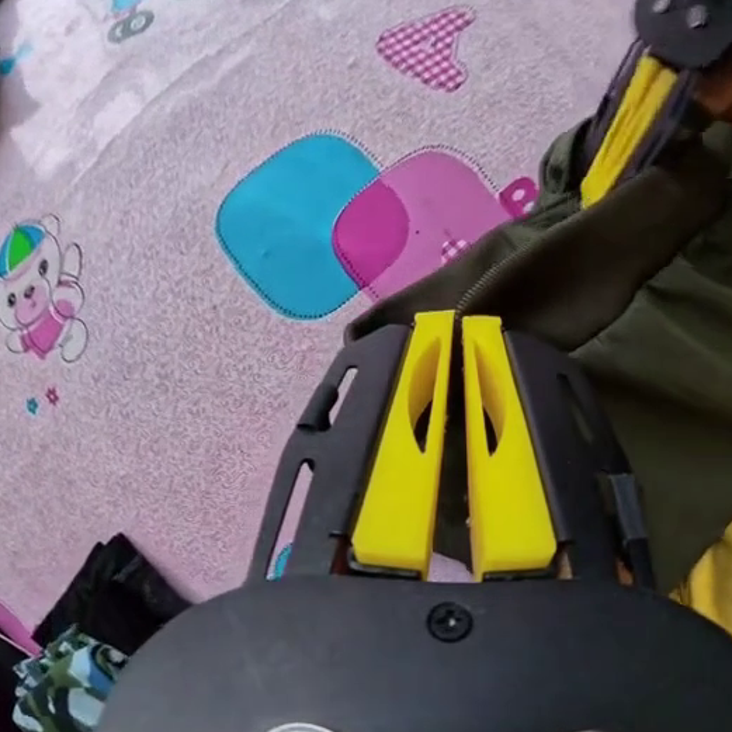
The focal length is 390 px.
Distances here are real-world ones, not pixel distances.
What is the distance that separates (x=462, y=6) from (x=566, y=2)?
0.125m

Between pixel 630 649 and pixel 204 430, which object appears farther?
pixel 204 430

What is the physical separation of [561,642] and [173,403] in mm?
300

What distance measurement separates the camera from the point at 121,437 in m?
0.289

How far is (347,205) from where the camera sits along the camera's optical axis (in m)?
0.277

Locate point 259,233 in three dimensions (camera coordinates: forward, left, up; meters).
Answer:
(0.277, 0.081, 0.095)

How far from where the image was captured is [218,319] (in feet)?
0.928

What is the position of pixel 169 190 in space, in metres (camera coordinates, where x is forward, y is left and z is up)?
(0.270, 0.158, 0.130)

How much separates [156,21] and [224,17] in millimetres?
70

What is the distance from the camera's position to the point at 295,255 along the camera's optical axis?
0.918ft

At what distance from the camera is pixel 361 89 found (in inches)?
10.44

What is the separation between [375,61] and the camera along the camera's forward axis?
0.858ft

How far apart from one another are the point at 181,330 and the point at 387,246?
166mm

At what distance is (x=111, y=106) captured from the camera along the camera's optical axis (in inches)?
10.15

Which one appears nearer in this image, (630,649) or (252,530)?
(630,649)

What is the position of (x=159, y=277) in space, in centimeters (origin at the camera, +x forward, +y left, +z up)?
(27.7, 16.0, 6.3)

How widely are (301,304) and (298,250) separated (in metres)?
0.039

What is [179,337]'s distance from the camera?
0.927 feet

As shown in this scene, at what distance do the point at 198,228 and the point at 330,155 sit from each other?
114mm

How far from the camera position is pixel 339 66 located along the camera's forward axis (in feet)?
0.861

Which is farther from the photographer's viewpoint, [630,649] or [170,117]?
[170,117]
